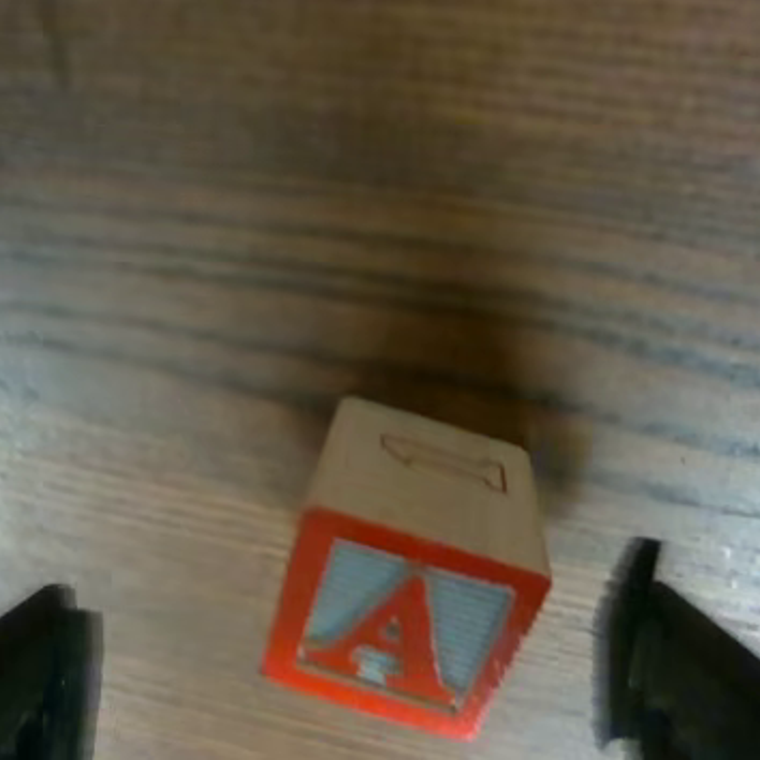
The real-world width of the block at 419,574 is close to 30 mm.
From the lens, the block at 419,574 is about 85 mm away.
